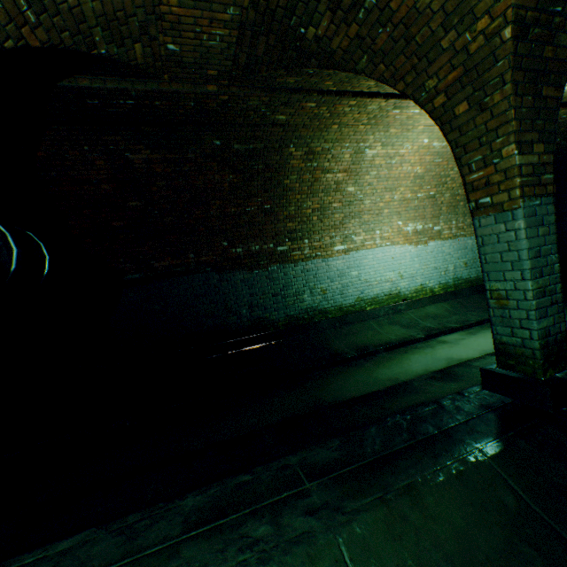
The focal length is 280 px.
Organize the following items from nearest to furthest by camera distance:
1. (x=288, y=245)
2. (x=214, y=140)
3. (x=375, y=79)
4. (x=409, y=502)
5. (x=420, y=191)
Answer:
(x=409, y=502) → (x=375, y=79) → (x=214, y=140) → (x=288, y=245) → (x=420, y=191)

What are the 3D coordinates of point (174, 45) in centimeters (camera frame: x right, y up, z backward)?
(-127, 275, -328)

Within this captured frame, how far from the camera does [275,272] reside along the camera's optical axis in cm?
701

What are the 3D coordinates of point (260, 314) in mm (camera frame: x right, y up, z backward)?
(-570, -742, -6887)

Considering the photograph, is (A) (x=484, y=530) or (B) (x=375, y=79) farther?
(B) (x=375, y=79)

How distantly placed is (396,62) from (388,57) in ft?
0.34

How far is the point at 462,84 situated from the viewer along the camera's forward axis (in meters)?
2.61

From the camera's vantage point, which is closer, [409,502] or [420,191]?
[409,502]

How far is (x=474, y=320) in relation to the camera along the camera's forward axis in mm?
7184

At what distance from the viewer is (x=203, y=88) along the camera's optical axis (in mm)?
3955

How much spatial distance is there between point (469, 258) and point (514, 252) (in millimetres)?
7431

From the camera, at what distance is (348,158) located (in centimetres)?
661

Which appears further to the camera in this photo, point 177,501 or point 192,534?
point 177,501

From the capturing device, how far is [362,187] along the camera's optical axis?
7.33 meters

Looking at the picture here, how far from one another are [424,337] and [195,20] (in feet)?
22.5

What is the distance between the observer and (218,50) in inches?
136

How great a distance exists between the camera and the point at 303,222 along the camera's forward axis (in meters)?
7.14

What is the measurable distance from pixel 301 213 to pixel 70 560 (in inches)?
259

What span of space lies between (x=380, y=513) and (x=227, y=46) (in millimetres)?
4766

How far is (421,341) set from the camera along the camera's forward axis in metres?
6.55

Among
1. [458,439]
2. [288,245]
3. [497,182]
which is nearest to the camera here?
[458,439]

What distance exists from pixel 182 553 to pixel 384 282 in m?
7.38

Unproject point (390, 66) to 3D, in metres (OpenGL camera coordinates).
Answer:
(1.13, 2.29, -2.99)
